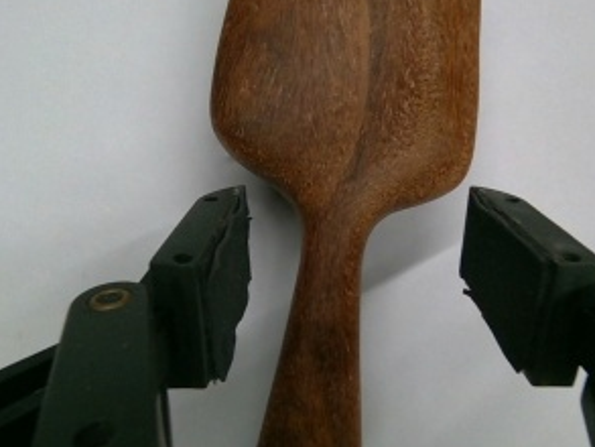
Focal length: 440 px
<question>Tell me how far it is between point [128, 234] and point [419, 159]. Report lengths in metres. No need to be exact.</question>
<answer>0.09</answer>
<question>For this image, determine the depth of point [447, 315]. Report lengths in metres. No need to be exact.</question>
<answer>0.14</answer>
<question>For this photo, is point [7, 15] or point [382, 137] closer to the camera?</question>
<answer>point [382, 137]</answer>
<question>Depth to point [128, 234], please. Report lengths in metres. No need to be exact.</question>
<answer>0.14</answer>
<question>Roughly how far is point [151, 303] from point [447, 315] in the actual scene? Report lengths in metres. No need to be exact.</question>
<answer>0.10</answer>
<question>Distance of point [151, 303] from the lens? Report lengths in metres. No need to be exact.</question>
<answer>0.07</answer>
